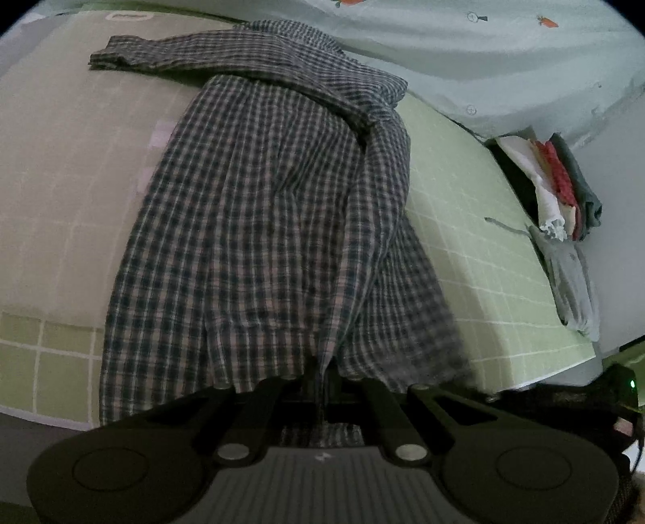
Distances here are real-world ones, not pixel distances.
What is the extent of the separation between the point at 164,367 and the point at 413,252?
235 millimetres

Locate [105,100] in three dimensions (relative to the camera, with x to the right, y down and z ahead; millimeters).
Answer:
(-236, -208, 200)

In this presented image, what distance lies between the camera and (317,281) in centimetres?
21.6

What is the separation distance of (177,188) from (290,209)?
0.297 ft

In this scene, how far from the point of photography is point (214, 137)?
0.731 feet

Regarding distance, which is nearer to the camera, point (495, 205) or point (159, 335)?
point (159, 335)

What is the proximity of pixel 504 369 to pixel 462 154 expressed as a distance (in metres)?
0.497

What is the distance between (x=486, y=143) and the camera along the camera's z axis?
2.527 feet

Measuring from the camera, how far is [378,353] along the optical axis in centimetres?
21.6

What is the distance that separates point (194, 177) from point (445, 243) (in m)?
0.289

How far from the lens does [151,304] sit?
15.6cm

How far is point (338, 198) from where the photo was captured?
10.36 inches

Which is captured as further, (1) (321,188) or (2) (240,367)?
(1) (321,188)

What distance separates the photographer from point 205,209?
0.652ft

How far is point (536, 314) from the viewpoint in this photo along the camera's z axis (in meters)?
0.432

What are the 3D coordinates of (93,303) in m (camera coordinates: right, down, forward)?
(-0.145, 0.004, 0.146)

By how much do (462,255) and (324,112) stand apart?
0.800ft

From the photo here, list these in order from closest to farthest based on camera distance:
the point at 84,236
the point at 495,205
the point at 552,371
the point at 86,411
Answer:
the point at 86,411
the point at 84,236
the point at 552,371
the point at 495,205

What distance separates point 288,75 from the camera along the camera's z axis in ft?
0.878

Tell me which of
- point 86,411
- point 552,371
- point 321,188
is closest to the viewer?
point 86,411

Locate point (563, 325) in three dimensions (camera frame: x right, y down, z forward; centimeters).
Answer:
(50.2, 6.0, 50.3)

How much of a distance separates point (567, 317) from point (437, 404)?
24.16 inches
